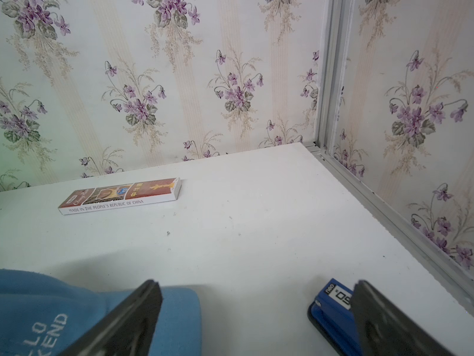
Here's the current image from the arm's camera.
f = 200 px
**Question:** Are my finger tips less than 90 centimetres off from the box at column 94, row 199?
A) No B) Yes
**Answer:** B

